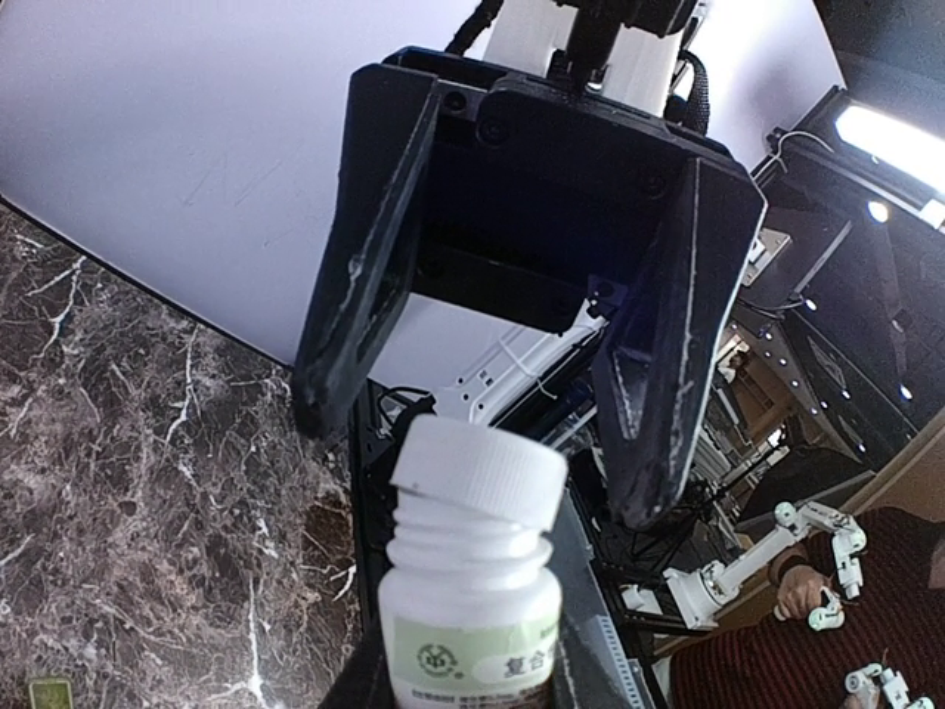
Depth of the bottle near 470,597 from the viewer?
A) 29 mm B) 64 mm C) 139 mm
B)
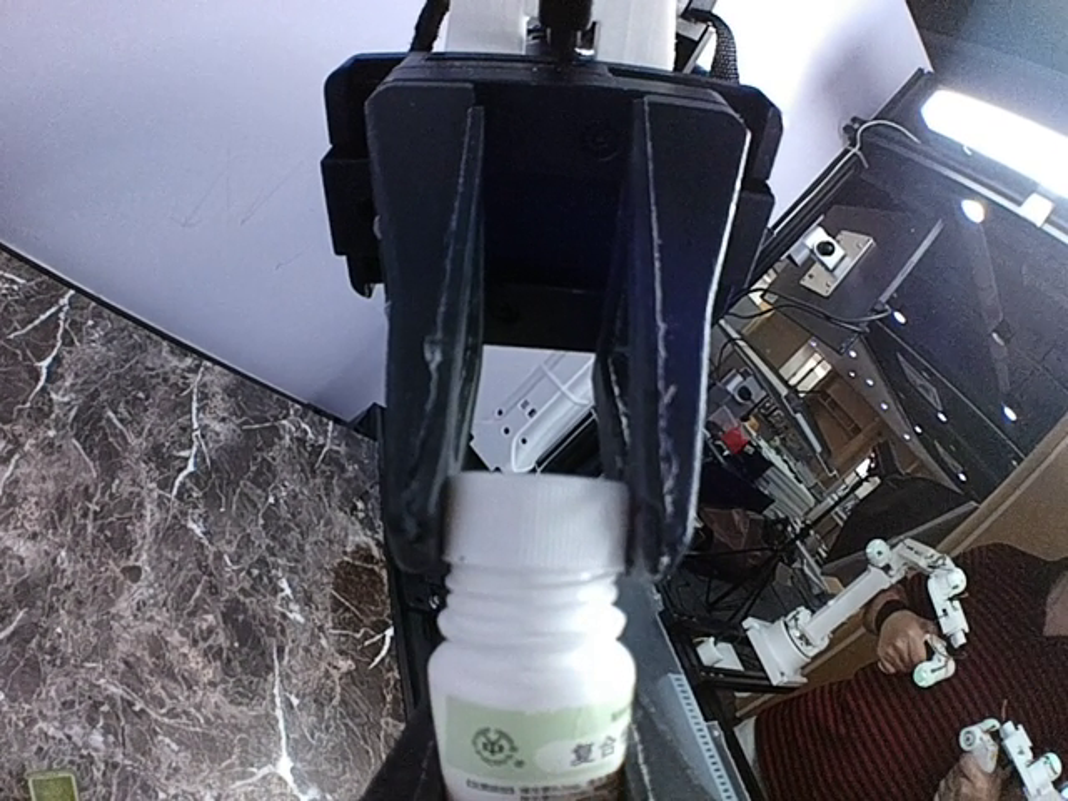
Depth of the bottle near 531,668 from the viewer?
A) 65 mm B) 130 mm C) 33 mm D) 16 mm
A)
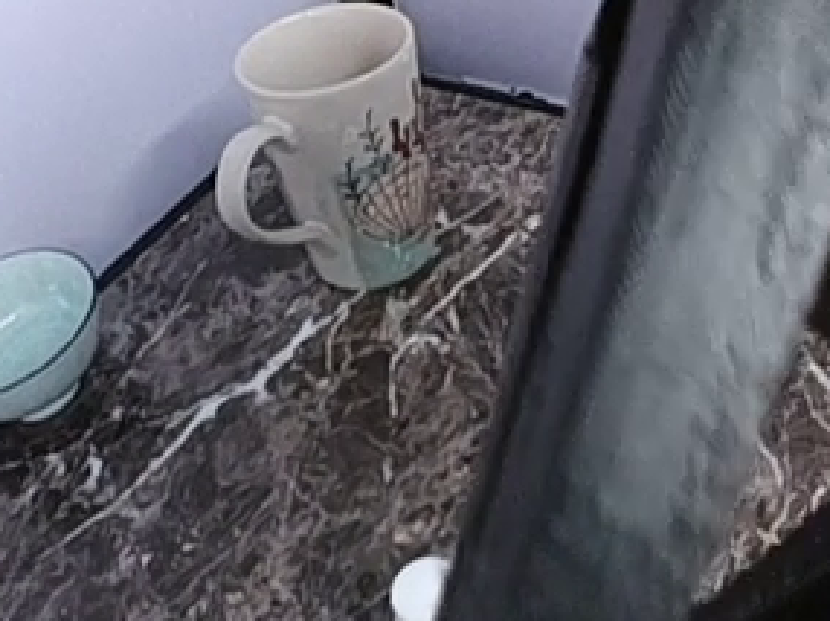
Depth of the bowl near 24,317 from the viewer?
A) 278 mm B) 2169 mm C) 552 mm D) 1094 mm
C)
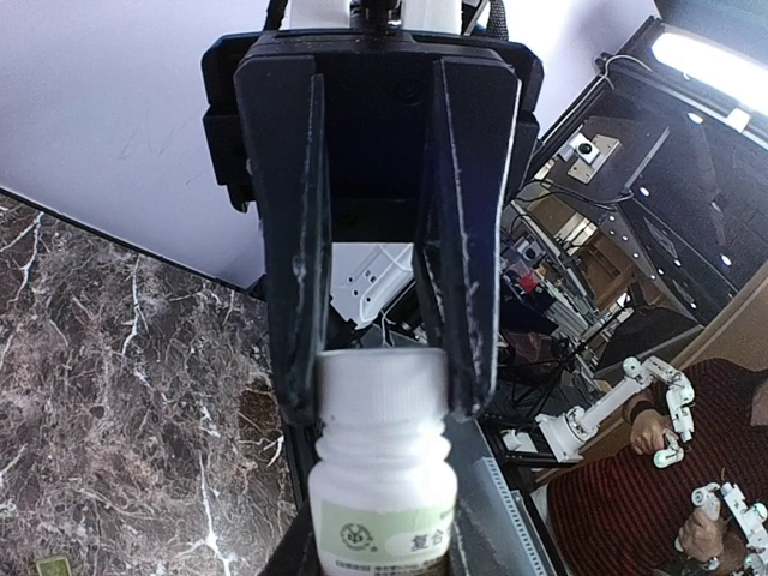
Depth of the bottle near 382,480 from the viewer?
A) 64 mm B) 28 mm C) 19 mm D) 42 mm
A)
